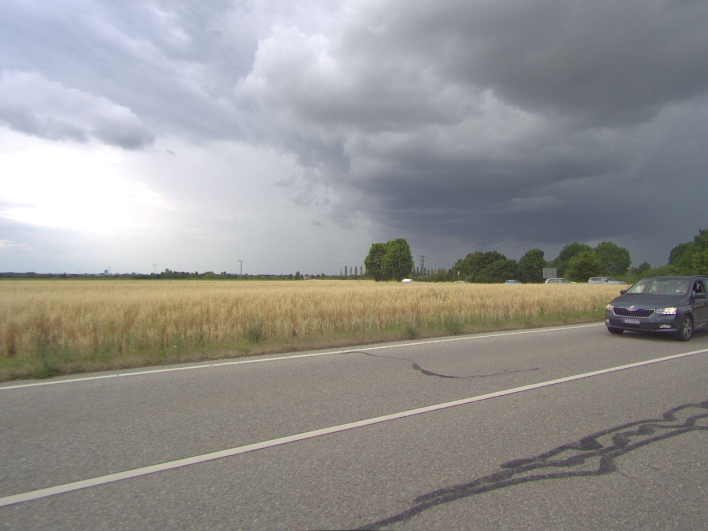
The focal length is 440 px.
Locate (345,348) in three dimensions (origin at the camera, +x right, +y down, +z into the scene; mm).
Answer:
(-161, 1512, 8248)

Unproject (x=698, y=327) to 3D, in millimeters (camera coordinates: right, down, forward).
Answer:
(9068, 1578, 11517)

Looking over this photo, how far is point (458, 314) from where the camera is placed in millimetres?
12244

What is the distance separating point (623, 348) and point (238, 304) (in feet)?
26.3

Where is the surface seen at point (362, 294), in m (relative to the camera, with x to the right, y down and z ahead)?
(0.25, 0.78, 12.41)

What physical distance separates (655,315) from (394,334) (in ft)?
19.3

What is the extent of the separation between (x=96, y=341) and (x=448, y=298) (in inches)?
377

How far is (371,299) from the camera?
40.1ft

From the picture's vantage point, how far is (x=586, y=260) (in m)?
73.0

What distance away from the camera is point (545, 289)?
56.0 feet

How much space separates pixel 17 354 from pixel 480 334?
8.87 meters

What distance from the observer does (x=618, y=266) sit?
75.8 m

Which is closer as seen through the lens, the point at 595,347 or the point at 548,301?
the point at 595,347

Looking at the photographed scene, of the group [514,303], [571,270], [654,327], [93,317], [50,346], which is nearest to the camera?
[50,346]

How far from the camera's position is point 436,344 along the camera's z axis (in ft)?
28.1

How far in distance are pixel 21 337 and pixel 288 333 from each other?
4722 mm

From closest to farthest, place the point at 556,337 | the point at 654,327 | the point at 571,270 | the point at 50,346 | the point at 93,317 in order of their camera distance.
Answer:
the point at 50,346
the point at 93,317
the point at 556,337
the point at 654,327
the point at 571,270

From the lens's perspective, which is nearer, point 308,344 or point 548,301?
point 308,344

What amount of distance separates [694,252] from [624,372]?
79610mm

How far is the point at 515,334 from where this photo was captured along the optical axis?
33.4 feet

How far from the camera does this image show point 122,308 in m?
8.95

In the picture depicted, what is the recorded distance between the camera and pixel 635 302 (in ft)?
35.3
